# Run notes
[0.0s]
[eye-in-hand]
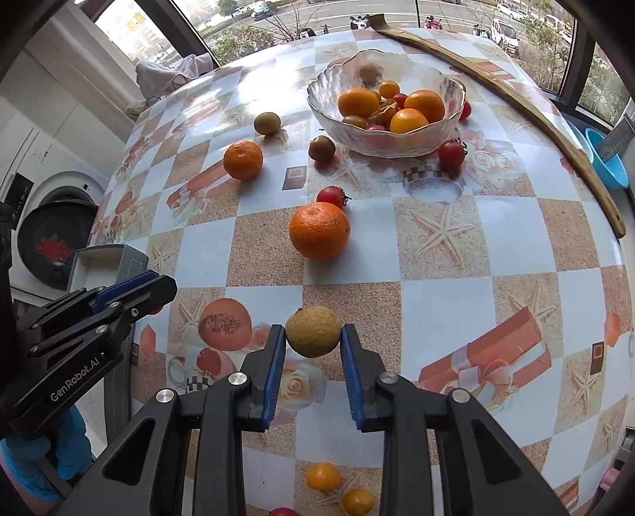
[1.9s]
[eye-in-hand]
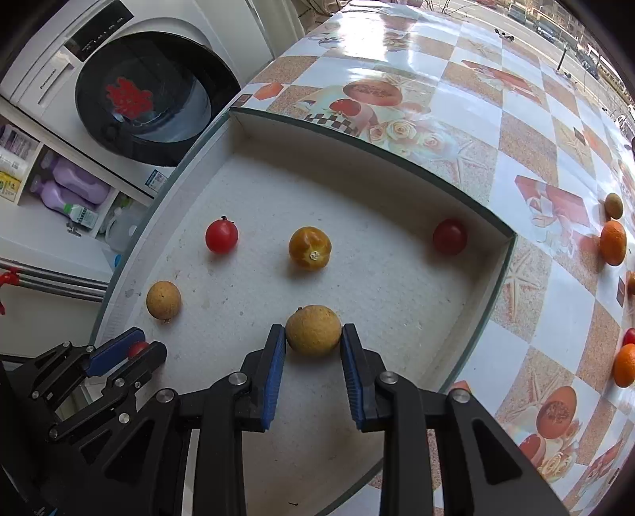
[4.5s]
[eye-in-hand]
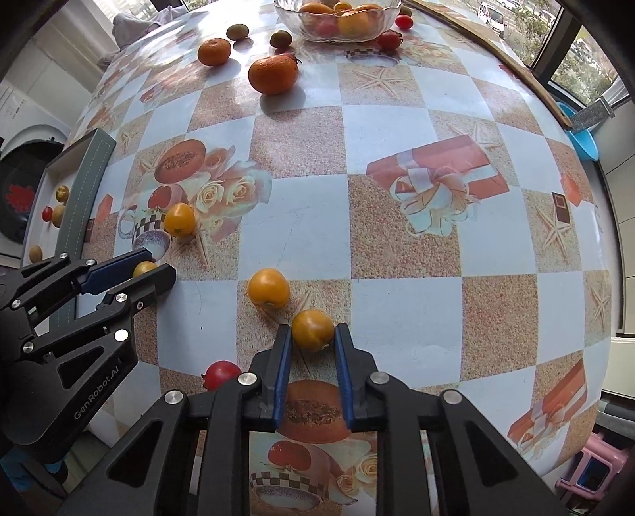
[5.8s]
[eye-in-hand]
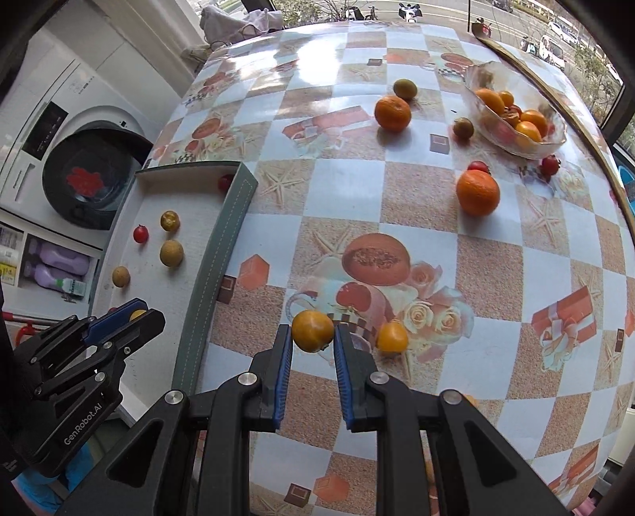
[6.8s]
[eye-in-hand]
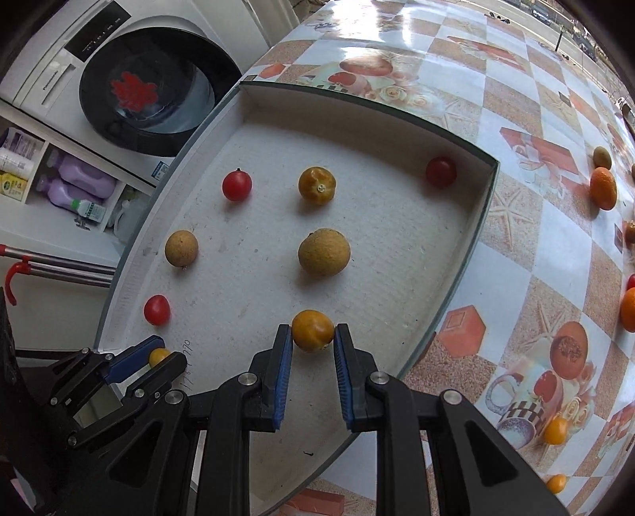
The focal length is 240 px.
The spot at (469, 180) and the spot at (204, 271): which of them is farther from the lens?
spot at (204, 271)

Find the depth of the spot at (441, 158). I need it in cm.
12.2

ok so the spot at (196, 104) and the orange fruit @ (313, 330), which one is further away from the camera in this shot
spot at (196, 104)

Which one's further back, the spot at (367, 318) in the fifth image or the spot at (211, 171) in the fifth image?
spot at (211, 171) in the fifth image

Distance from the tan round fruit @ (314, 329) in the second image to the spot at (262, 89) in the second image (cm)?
23.8

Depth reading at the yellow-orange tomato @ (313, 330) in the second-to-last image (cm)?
11.0

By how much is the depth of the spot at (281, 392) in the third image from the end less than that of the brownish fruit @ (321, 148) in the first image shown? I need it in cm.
10.5

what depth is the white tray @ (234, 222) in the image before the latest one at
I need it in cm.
21.1

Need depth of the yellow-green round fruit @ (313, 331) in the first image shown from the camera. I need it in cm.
11.1

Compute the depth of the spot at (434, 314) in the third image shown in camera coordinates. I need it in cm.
12.2

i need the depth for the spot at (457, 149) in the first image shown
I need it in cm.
14.3

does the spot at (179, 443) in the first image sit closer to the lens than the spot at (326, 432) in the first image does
yes

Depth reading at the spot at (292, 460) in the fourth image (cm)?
16.1

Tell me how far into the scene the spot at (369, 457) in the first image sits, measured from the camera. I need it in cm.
12.2

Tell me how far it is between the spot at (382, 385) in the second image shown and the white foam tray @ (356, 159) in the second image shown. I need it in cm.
11.9

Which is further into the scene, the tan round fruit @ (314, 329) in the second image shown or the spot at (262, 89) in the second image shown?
spot at (262, 89) in the second image shown

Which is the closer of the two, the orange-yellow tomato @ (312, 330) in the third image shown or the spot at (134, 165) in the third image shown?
orange-yellow tomato @ (312, 330) in the third image shown

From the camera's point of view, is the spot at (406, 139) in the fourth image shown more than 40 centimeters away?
no

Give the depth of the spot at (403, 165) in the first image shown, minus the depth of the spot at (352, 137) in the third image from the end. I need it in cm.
2.9

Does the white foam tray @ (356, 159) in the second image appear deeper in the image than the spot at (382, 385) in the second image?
yes

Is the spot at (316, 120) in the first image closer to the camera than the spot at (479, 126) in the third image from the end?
no

